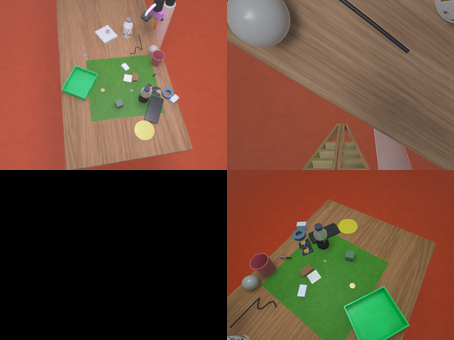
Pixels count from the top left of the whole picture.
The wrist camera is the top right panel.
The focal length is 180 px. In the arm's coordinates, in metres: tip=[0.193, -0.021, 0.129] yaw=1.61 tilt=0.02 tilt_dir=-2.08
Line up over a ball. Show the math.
Ball: at (258, 20)
Spot straight below the gripper: (350, 73)
Gap right in the picture ≈ -0.075 m
Gap up in the picture ≈ 0.065 m
Picture right, in the arm's axes = (cos(yaw), sin(yaw)) = (cos(1.61), sin(1.61)) = (-0.039, 0.999)
Picture up, in the arm's axes = (-sin(yaw), cos(yaw)) = (-0.999, -0.039)
Move = gap right * picture right + gap up * picture up = -0.075 * (-0.039, 0.999) + 0.065 * (-0.999, -0.039) = (-0.062, -0.077) m
New position = tip + move = (0.193, -0.021) + (-0.062, -0.077) = (0.131, -0.098) m
Distance to move = sqrt((-0.062)^2 + (-0.077)^2) = 0.099 m
Lined up before the move (within 0.02 m)? 0.099 >= 0.02, so no
